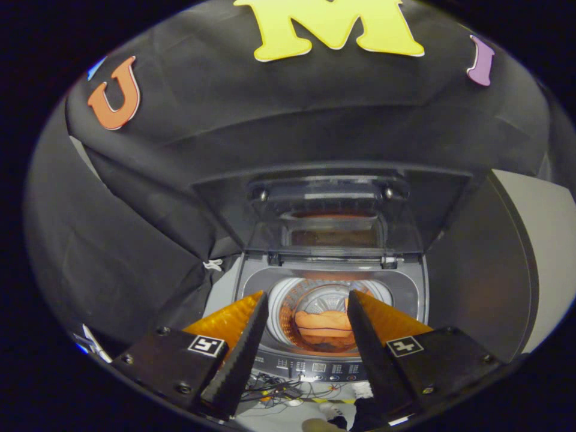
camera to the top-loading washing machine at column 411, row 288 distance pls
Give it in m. Close to 0.257 m.
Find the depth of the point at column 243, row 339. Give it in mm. Somewhere near 82 mm.
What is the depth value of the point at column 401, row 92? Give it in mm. 291 mm or so.
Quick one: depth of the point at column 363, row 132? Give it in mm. Looks like 420 mm.
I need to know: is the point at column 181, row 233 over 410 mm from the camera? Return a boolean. true
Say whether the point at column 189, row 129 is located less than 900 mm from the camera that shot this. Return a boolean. true
